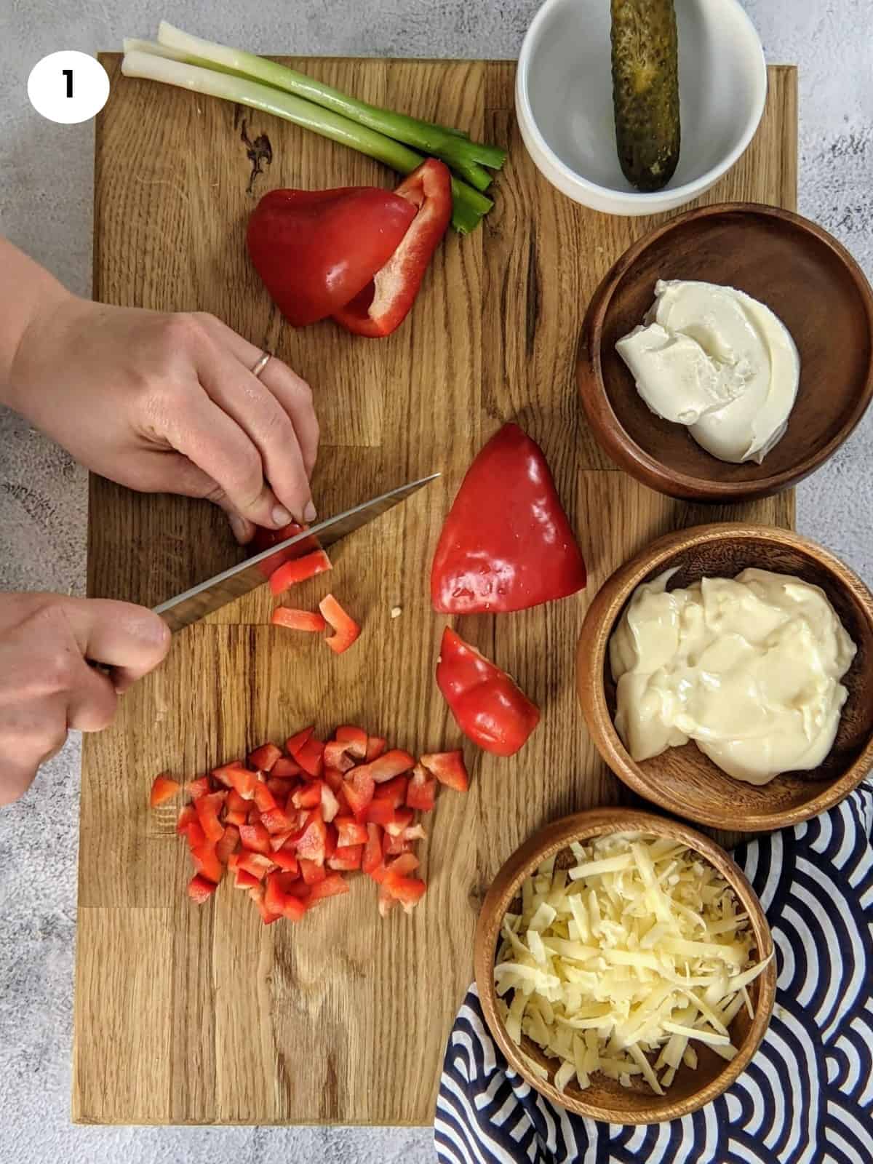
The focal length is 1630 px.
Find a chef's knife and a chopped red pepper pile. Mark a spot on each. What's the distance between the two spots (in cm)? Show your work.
Chef's knife: pixel (277, 552), depth ≈ 74.4 cm
Chopped red pepper pile: pixel (311, 820), depth ≈ 77.4 cm
Offset across the image ≈ 12.8 cm
Depth offset = 77.4 − 74.4 = 3.0 cm
Distance = √(offset across the image² + depth offset²) = √(12.8² + 3.0²) = 13.1 cm
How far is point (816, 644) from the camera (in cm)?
71.9
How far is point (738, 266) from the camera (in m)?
0.74
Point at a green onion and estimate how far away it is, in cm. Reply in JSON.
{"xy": [300, 116], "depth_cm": 76.9}
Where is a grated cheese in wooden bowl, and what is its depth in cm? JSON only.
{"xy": [626, 960], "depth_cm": 73.4}
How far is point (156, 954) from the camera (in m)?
0.78
